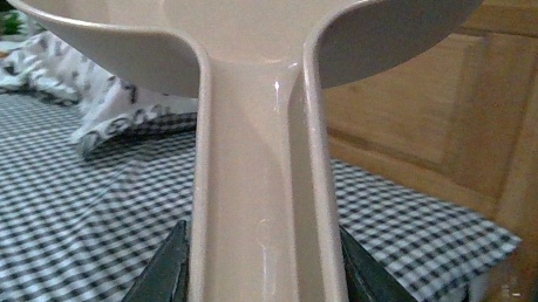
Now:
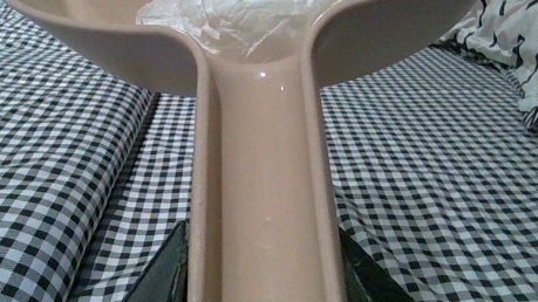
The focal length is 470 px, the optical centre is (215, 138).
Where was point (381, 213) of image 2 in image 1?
hidden
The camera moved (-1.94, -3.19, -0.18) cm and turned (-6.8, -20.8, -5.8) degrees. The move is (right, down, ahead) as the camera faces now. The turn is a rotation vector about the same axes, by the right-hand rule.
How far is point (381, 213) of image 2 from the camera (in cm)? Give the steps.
Match in image 1: hidden, so can't triangulate
Depth by eye ~ 56.0 cm
